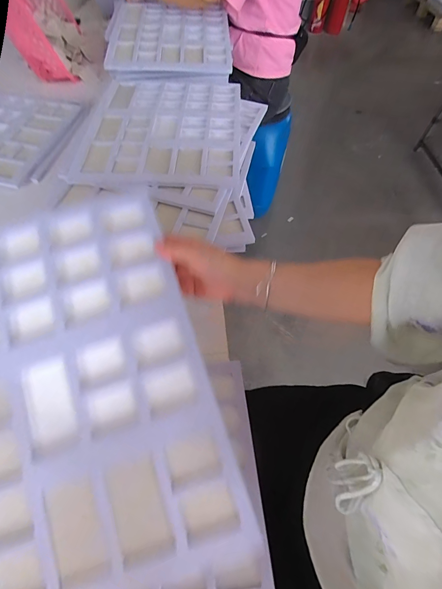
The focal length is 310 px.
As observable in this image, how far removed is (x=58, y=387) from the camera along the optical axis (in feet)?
1.10

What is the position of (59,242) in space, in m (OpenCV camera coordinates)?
(-0.201, -0.064, 0.386)

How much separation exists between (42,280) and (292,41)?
121.1cm

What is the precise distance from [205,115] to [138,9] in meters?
0.61

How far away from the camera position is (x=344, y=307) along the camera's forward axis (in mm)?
394

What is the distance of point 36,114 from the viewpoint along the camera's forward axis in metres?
0.86

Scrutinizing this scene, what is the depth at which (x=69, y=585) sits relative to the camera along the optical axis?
11.46 inches

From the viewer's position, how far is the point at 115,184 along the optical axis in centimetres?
63.2

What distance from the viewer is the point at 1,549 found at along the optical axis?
301 millimetres

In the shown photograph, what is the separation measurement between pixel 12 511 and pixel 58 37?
132.9 cm

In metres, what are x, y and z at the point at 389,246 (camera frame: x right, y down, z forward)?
(0.879, -0.251, 1.664)

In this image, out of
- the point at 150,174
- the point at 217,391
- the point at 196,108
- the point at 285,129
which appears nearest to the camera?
the point at 217,391

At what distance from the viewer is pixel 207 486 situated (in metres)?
0.31

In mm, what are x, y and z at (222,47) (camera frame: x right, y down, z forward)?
(4, -720, 935)

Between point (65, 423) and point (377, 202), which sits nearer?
point (65, 423)

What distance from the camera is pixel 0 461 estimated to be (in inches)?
12.51

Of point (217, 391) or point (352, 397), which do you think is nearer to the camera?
point (217, 391)

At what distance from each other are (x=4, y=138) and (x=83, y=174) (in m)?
0.37

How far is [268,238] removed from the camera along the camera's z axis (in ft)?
5.54

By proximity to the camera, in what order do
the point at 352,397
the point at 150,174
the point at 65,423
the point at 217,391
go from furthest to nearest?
the point at 150,174, the point at 352,397, the point at 217,391, the point at 65,423

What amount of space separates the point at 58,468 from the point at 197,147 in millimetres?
636

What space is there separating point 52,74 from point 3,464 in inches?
43.57

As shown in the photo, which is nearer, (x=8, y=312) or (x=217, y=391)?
(x=8, y=312)
